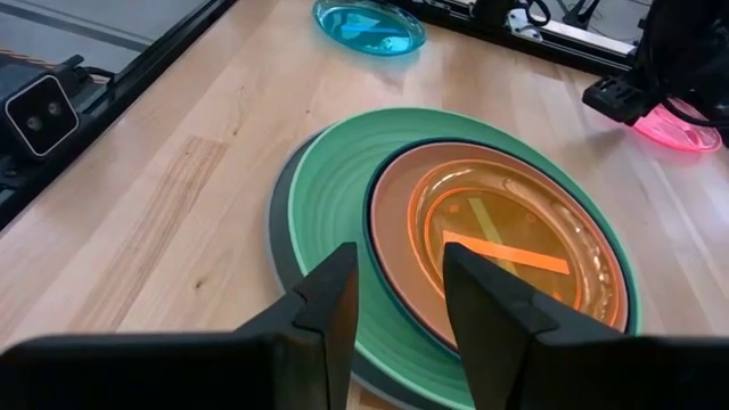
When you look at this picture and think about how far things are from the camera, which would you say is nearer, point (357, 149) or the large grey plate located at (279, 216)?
I'd say the large grey plate located at (279, 216).
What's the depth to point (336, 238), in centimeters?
24.4 cm, roughly.
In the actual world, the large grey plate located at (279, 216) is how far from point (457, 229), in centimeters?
It comes to 12.7 cm.
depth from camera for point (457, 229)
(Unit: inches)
About 10.6 in from the camera.
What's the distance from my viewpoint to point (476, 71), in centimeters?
Its depth is about 50.4 cm.
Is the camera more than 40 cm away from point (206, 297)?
Nope.
